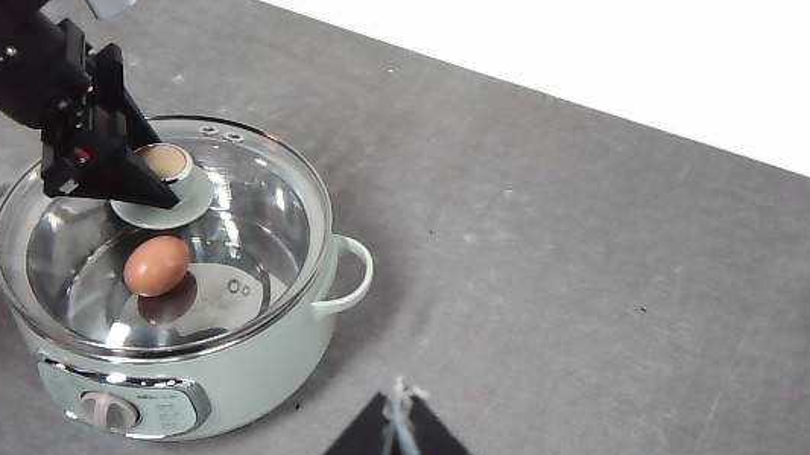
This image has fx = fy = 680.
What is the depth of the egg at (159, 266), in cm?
51.5
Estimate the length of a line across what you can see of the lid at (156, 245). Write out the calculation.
True size ≈ 23.3 cm
Edge pixels: (11, 302), (321, 181)
Size in pixels = √((321 − 11)² + (302 − 181)²) = 333 px
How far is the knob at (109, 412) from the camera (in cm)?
44.6
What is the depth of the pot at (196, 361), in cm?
46.6
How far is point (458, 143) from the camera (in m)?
0.79
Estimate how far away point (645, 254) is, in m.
0.71
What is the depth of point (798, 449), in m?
0.59
